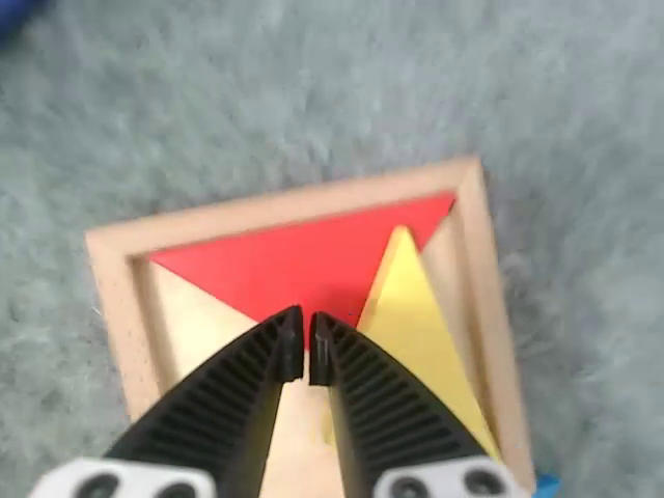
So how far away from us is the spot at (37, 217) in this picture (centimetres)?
about 13.9 centimetres
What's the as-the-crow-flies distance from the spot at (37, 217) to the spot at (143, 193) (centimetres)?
about 3.0 centimetres
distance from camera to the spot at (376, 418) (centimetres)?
about 9.0 centimetres
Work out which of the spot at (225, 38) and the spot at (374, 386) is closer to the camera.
the spot at (374, 386)
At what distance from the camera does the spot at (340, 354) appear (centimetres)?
about 11.4 centimetres
